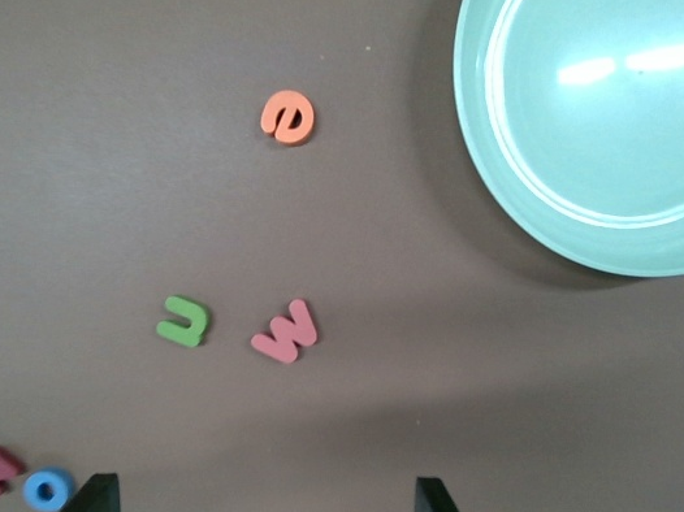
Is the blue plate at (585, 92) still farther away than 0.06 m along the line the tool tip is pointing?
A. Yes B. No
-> A
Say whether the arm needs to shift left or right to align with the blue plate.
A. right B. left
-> A
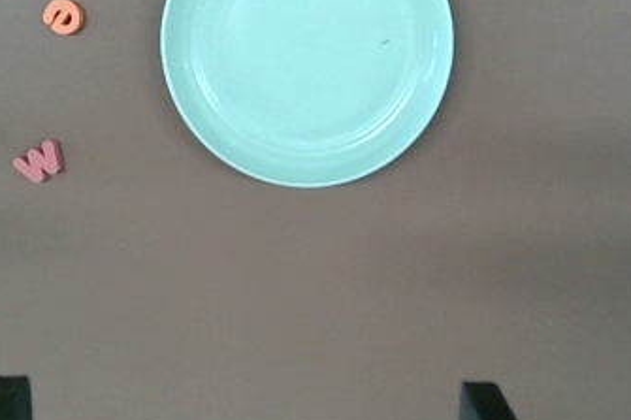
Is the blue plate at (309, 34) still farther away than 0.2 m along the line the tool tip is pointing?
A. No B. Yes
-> B
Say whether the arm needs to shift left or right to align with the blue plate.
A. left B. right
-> B
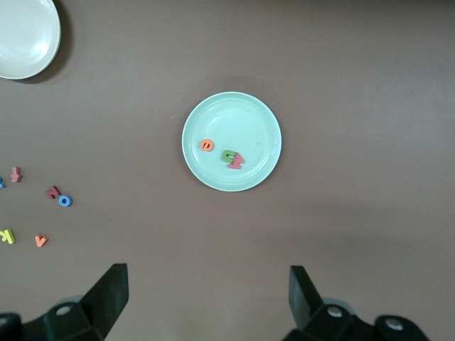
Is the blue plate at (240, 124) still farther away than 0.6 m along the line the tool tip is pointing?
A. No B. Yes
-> A
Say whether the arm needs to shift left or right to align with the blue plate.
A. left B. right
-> B
